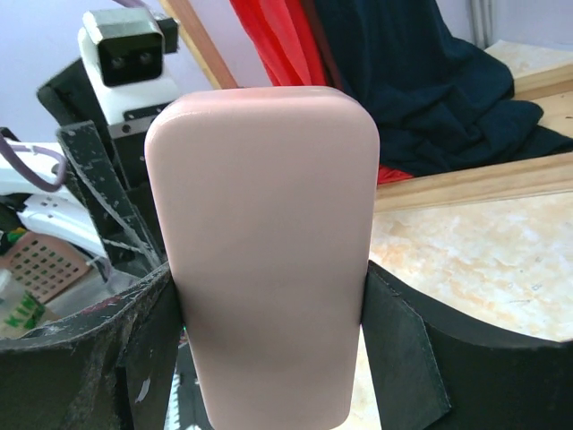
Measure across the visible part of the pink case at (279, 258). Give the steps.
Physical size: about 6.7 cm
Endpoints: (168, 258), (367, 258)
Size in pixels = 367 - 168 = 199 px
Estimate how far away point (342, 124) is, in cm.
9.9
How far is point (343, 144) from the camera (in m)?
0.101
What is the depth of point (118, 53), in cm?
21.4
